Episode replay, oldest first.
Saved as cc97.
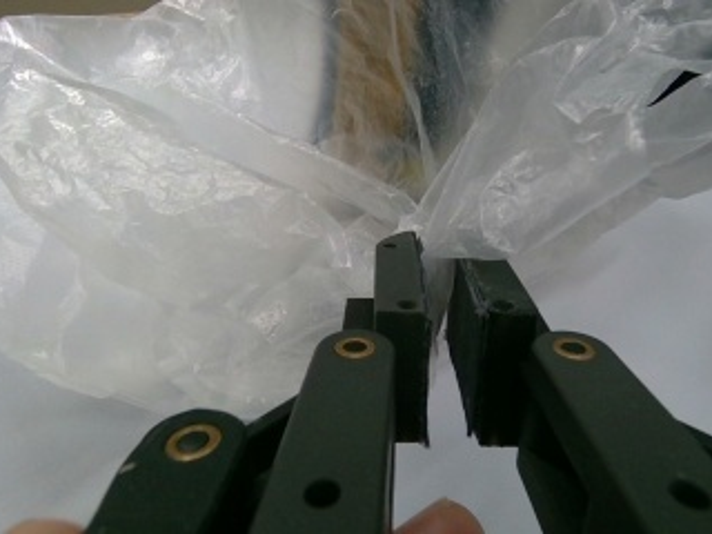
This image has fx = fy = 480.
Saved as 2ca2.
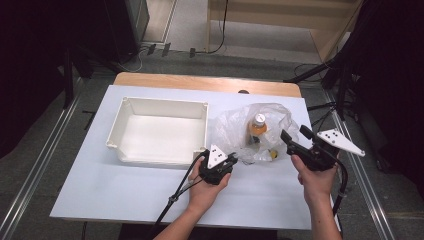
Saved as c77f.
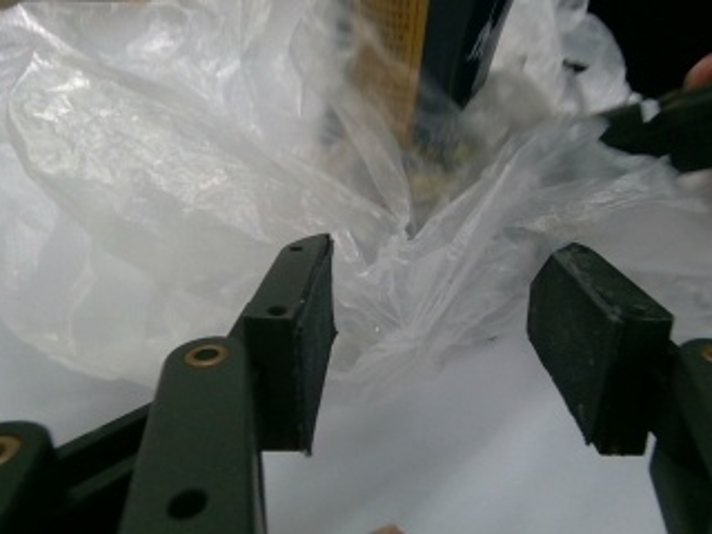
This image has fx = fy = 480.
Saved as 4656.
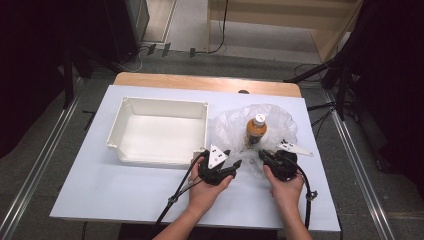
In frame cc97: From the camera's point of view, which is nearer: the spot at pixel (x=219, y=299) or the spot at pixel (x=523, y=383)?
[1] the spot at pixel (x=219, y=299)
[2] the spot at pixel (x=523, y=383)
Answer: [2]
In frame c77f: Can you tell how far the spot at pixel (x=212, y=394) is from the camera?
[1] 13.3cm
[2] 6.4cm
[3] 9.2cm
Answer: [2]
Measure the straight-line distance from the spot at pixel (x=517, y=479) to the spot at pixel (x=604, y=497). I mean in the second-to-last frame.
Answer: 2.3cm.
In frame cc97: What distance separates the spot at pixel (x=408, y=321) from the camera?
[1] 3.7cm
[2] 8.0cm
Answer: [2]
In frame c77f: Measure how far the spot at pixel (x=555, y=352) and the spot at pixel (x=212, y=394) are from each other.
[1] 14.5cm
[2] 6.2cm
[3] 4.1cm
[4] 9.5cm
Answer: [2]
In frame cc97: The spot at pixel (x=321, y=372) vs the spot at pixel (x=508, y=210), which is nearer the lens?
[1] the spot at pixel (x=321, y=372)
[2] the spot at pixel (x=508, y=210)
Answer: [1]
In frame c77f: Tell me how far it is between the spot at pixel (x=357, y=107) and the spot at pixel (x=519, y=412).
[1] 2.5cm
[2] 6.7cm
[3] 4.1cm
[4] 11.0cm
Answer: [4]
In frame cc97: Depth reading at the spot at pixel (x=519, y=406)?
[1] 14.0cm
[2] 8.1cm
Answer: [2]
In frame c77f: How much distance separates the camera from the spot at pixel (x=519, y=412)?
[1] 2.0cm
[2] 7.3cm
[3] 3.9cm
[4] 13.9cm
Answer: [4]
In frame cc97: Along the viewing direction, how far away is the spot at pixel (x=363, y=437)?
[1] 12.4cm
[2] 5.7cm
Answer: [2]
